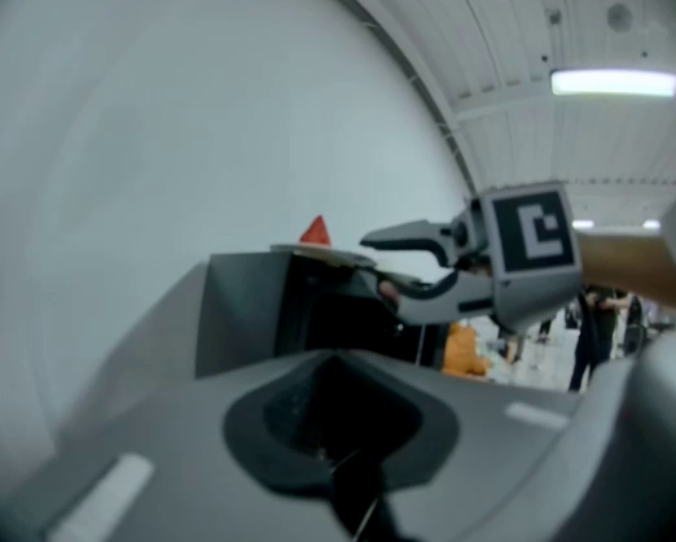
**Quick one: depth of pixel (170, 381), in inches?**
Roughly 13.5 inches.

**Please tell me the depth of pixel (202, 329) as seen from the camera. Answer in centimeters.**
Roughly 35.5 centimeters.

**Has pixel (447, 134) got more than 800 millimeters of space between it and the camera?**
Yes.

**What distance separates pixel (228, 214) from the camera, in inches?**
Roughly 16.8 inches.

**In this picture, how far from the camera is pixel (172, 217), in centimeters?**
Roughly 33.8 centimeters.

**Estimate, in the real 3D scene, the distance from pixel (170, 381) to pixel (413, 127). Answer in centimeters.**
Roughly 180.2 centimeters.

